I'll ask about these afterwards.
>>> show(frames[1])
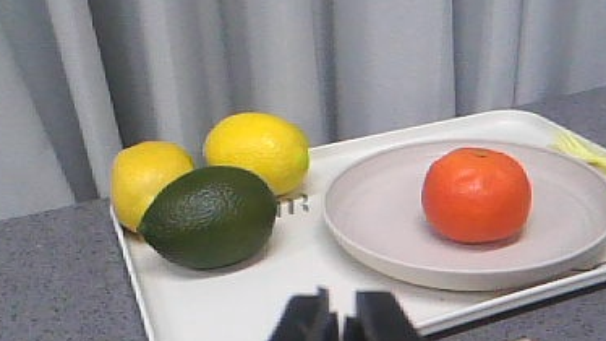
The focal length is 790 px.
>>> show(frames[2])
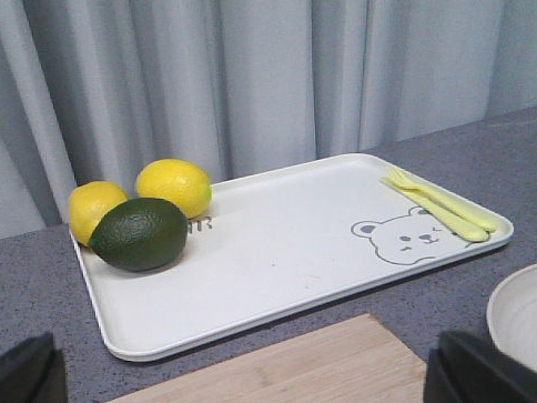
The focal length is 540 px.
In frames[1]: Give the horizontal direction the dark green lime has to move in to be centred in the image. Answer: right
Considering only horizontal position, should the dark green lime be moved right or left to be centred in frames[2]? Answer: right
